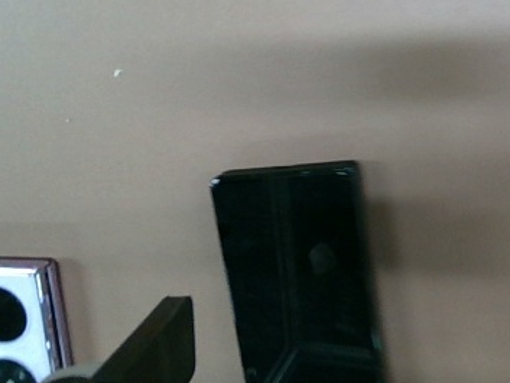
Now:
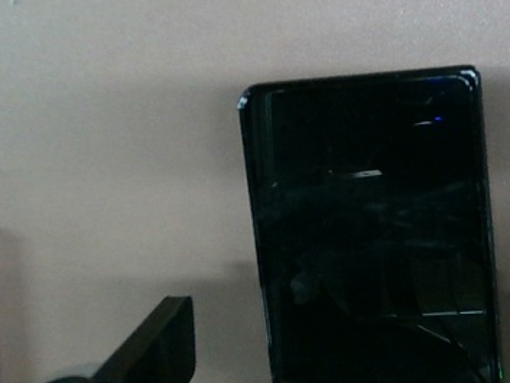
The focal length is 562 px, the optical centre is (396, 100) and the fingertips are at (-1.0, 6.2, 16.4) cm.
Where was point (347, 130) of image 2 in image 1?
[276, 203]
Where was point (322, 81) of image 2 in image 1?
[258, 171]
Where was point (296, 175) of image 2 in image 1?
[246, 231]
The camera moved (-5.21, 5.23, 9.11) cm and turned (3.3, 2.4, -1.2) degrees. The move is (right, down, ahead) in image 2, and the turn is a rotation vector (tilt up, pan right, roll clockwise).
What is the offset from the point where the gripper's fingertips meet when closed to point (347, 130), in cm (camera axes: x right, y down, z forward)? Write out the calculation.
In image 1: (276, 203)
Lens distortion: small
Without the rotation = (276, 203) rotated by (-3.3, -2.4, 1.2) degrees = (247, 235)
Disparity in y = 235 − 130 = 105 px
Pixels from centre = 235 − 100 = 135 px
Depth = (focal length × move down − pixels from centre × move ahead) ÷ disparity = (562 × 5.23 − 135 × 9.11) ÷ 105 = (2939.26 − 1229.85) ÷ 105 = 1709.41 ÷ 105 = 16.3 cm
Right of the camera = (x − centre x) × depth ÷ focal length = (347 − 396) × 16.3 ÷ 562 = -1.4 cm
Down from the camera = (y − centre y) × depth ÷ focal length = (130 − 100) × 16.3 ÷ 562 = 0.9 cm
Offset = (right, down, depth) − fingertips = (-1.4, 0.9, 16.3) − (-1.0, 6.2, 16.4) = (-0.4, -5.3, -0.1) cm
Would closing now pinch that exact spot? no
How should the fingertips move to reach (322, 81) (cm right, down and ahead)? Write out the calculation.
In image 1: (258, 171)
Lens distortion: small
Without the rotation = (258, 171) rotated by (-3.3, -2.4, 1.2) degrees = (230, 202)
Disparity in y = 202 − 81 = 121 px
Pixels from centre = 202 − 100 = 102 px
Depth = (focal length × move down − pixels from centre × move ahead) ÷ disparity = (562 × 5.23 − 102 × 9.11) ÷ 121 = (2939.26 − 929.22) ÷ 121 = 2010.04 ÷ 121 = 16.6 cm
Right of the camera = (x − centre x) × depth ÷ focal length = (322 − 396) × 16.6 ÷ 562 = -2.2 cm
Down from the camera = (y − centre y) × depth ÷ focal length = (81 − 100) × 16.6 ÷ 562 = -0.6 cm
Offset = (right, down, depth) − fingertips = (-2.2, -0.6, 16.6) − (-1.0, 6.2, 16.4) = (-1.2, -6.8, 0.2) cm
Would closing now pinch that exact spot? no
